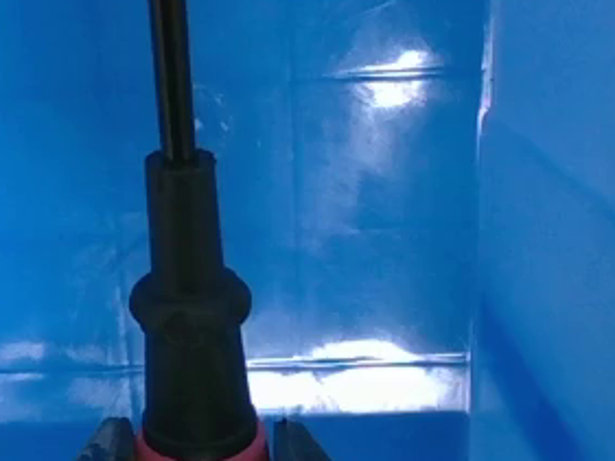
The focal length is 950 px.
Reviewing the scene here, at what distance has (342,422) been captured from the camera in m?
0.232

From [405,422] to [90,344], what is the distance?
80 mm

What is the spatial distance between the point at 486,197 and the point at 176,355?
108 mm

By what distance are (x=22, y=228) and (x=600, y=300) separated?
0.428ft

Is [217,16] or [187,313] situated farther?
[217,16]

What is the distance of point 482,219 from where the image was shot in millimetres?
217

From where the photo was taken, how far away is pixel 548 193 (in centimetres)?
16.7

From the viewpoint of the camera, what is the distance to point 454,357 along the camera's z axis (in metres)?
0.228

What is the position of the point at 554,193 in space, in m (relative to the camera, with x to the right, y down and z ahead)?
(0.041, -0.006, 0.165)

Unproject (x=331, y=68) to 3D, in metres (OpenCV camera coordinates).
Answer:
(0.004, -0.034, 0.208)

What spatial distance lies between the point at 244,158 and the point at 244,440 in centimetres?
9.4

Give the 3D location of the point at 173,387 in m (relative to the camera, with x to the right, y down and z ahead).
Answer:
(-0.018, 0.021, 0.126)

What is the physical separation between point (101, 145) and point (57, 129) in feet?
0.033

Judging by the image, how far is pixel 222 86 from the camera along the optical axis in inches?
8.18

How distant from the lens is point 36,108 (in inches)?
8.14

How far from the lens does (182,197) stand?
0.390 feet

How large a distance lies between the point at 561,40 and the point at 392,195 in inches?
2.57

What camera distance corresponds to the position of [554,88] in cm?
16.3

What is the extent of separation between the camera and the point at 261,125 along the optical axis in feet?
0.692
